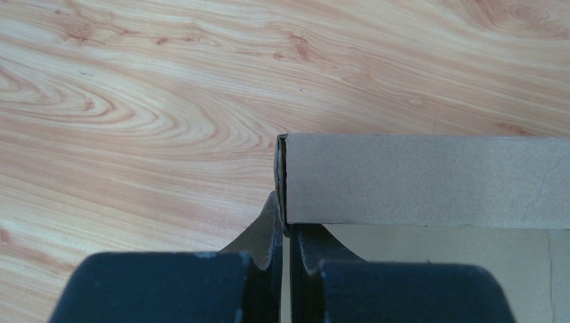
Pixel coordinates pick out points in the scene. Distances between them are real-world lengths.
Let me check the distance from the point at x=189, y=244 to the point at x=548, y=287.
26.5 centimetres
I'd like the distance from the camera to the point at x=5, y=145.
22.4 centimetres
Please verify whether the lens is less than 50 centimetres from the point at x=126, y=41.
yep
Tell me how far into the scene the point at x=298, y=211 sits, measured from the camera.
9.3 centimetres
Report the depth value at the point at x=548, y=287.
21.0 centimetres
